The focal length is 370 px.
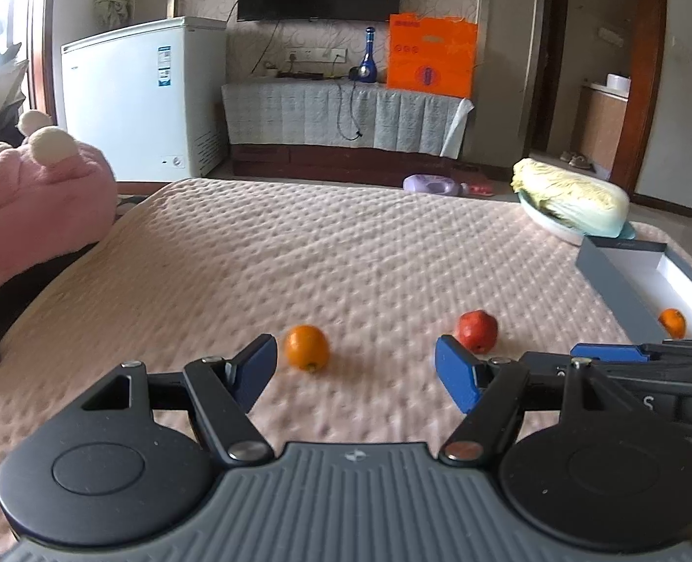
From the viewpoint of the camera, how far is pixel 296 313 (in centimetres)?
31.2

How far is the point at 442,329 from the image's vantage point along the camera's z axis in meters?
0.301

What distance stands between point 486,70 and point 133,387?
87.06 inches

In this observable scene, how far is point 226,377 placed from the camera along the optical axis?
104 millimetres

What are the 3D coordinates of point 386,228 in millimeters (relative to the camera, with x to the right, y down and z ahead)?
(51, -65, 449)

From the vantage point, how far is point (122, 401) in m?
0.083

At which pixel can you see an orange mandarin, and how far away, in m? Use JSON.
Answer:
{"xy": [307, 347], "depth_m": 0.249}

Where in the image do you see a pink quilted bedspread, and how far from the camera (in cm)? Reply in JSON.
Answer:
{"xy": [358, 253], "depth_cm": 39.8}

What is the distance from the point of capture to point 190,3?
160.9 cm

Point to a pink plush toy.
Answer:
(39,193)

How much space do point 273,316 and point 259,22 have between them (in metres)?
2.103

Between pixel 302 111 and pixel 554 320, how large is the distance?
1615mm

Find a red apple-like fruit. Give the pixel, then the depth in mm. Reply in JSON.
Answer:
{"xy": [477, 330], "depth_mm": 267}

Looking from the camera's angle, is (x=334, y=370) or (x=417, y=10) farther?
(x=417, y=10)

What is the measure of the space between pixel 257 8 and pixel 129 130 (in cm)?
98.0

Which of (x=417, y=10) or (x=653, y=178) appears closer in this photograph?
(x=417, y=10)

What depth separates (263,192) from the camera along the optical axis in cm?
52.3

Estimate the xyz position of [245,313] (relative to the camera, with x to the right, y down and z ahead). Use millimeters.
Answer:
(-87, 29, 307)

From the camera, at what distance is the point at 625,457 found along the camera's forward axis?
4.6cm

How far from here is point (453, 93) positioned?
1.500 m

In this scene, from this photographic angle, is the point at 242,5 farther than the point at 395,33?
Yes
